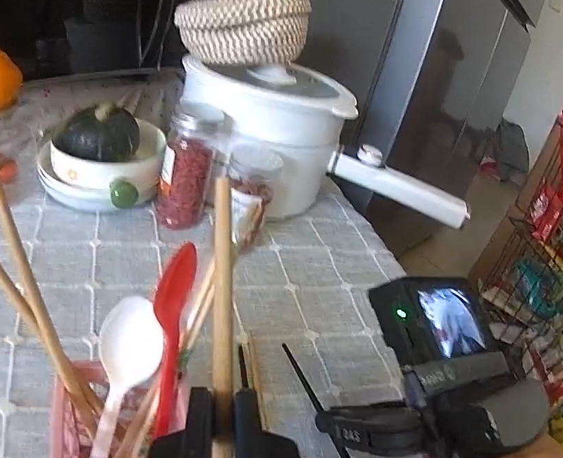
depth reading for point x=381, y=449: 20 cm
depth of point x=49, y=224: 45 cm
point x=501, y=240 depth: 114 cm
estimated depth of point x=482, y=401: 18 cm
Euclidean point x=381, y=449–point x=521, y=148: 275 cm
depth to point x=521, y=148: 241 cm
